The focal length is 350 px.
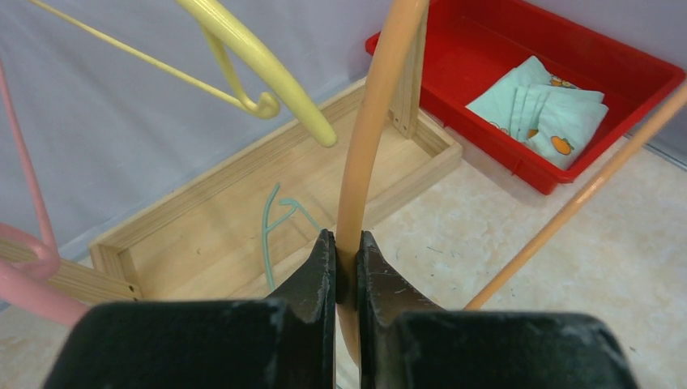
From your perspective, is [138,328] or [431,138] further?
[431,138]

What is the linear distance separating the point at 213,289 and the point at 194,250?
81mm

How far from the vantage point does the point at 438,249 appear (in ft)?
1.704

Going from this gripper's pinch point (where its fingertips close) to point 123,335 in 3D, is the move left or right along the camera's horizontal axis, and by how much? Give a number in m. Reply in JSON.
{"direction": "left", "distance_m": 0.021}

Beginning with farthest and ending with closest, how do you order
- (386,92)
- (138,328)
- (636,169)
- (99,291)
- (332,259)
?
(636,169), (99,291), (332,259), (386,92), (138,328)

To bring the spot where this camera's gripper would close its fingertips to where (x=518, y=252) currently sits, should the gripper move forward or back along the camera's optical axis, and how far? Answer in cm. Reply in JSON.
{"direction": "forward", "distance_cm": 35.1}

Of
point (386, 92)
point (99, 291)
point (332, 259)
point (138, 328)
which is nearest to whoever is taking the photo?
point (138, 328)

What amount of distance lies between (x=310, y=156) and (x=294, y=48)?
19.9 centimetres

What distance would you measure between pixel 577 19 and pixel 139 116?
75.9 centimetres

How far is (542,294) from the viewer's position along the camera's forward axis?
467mm

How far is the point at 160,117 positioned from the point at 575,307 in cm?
67.5

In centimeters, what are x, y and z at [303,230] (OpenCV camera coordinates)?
(-7.3, 5.7, 56.1)

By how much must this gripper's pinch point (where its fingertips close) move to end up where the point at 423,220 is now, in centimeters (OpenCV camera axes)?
(11.5, 2.2, 39.7)

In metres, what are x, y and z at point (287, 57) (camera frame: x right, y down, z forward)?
(-0.114, -0.250, 0.639)

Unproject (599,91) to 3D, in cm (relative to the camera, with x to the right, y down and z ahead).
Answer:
(44.6, -18.3, 61.7)

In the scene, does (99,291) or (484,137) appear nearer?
(99,291)

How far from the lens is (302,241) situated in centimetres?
55.1

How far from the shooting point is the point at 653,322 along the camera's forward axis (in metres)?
0.432

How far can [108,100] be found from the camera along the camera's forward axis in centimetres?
50.5

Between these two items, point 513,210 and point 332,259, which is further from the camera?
point 513,210

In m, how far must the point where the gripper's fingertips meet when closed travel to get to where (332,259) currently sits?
0.039

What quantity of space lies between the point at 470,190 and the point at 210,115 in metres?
0.466

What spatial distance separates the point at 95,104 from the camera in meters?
0.500

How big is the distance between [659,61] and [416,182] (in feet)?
1.391

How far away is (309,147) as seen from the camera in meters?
0.646

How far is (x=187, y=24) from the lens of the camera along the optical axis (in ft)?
1.653

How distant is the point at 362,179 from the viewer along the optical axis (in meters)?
0.104
